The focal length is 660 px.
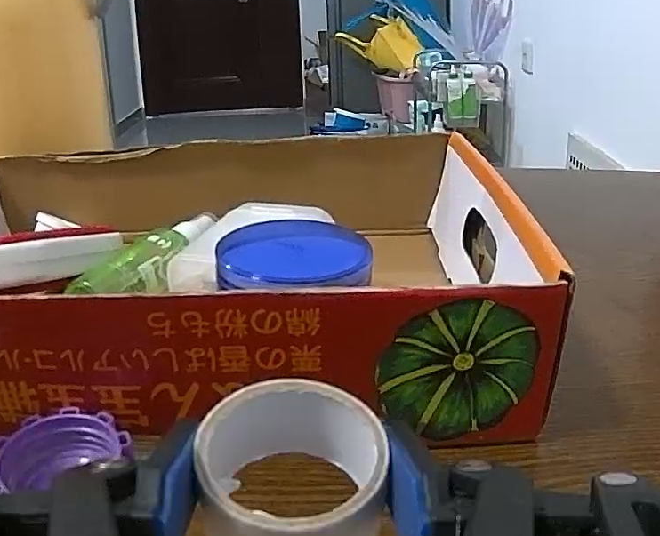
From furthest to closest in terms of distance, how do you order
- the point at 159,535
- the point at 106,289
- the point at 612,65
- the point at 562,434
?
the point at 612,65
the point at 106,289
the point at 562,434
the point at 159,535

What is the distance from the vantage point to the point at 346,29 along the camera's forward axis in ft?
9.160

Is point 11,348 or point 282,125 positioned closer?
point 11,348

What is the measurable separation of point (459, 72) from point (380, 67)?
0.816 m

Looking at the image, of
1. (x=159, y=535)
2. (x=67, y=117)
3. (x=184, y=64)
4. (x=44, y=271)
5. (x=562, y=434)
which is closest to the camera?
(x=159, y=535)

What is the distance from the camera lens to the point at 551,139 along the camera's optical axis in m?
1.639

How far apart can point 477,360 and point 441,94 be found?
71.79 inches

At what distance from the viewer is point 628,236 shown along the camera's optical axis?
17.83 inches

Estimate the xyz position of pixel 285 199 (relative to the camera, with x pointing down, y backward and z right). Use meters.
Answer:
(-0.046, -0.441, -0.029)

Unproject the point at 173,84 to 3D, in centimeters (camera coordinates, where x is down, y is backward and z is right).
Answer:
(-134.6, -460.8, -113.2)

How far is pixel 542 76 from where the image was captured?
167.6 cm

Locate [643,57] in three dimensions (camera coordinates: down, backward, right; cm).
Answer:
(-38.9, -108.3, 58.2)

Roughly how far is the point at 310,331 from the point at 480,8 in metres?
2.319

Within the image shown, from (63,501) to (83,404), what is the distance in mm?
167

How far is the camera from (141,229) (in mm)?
447

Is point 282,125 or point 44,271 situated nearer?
point 44,271

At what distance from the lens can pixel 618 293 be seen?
37.1 cm

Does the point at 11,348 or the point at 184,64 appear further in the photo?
the point at 184,64

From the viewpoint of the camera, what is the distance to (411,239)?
0.440m

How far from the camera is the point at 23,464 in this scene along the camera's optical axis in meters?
0.212

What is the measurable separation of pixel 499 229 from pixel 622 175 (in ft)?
1.180

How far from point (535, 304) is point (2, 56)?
42.5cm

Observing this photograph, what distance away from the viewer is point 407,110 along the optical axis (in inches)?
100.41
